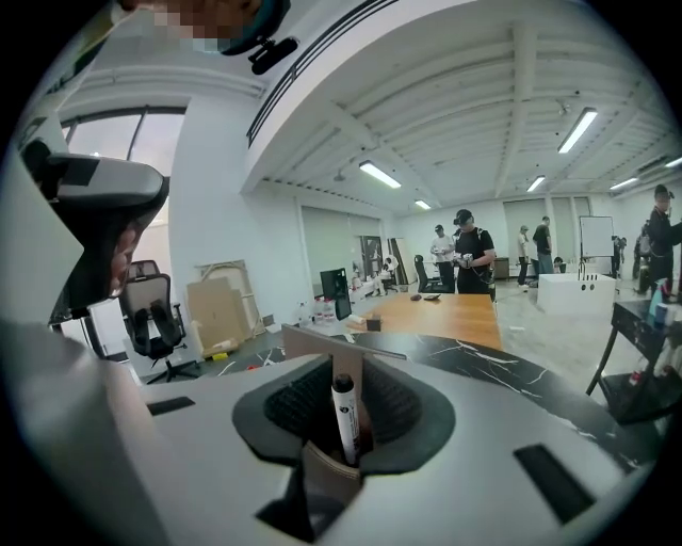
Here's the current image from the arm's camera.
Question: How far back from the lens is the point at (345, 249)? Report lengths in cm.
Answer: About 490.2 centimetres.

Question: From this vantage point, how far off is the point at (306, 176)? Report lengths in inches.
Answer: About 117.0 inches.

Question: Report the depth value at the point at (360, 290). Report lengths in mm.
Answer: About 4553 millimetres.

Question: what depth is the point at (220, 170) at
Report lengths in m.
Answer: About 2.241 metres.

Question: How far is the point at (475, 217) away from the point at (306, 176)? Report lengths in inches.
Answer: About 222.3 inches.

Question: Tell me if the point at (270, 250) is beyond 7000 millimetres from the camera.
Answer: No.

